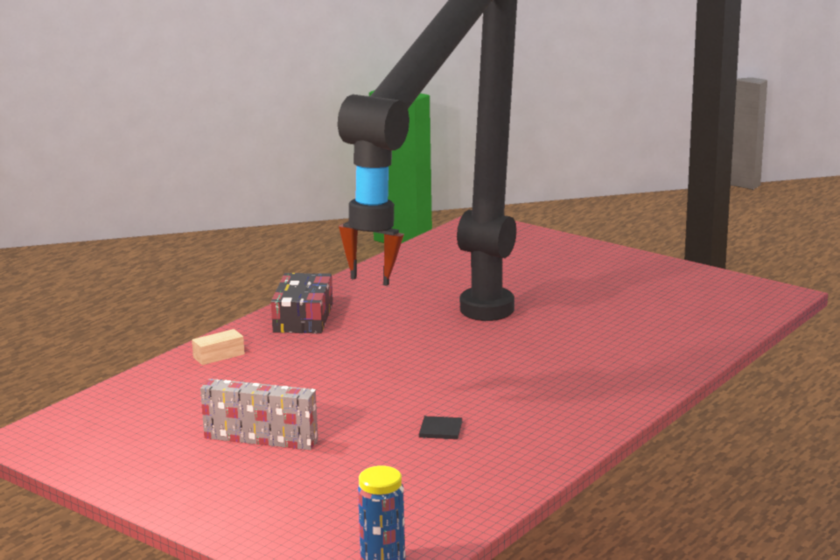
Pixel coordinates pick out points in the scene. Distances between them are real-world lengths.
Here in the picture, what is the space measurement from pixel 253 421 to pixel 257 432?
0.070 feet

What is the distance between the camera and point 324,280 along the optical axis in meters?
3.035

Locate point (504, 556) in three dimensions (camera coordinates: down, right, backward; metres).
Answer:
(0.602, 0.184, -3.345)

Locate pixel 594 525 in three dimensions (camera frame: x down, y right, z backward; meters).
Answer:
(0.553, 0.393, -3.457)

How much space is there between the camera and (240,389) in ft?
8.258

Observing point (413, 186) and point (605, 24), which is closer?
point (413, 186)

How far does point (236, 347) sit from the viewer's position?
2.861 metres

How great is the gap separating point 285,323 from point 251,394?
18.16 inches

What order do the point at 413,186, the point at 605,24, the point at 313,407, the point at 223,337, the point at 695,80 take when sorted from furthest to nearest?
the point at 605,24, the point at 413,186, the point at 695,80, the point at 223,337, the point at 313,407

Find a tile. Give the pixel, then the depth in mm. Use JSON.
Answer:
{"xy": [440, 427], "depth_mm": 2566}

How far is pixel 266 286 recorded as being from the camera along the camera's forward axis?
483.4cm

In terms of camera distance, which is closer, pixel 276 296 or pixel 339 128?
pixel 339 128

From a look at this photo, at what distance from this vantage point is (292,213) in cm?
537.3

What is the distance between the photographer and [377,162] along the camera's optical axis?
2.520 metres

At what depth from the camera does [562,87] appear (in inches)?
213.01

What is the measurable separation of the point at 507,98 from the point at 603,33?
2.576m

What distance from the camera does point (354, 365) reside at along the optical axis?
9.251ft

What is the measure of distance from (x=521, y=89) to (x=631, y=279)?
7.534 ft
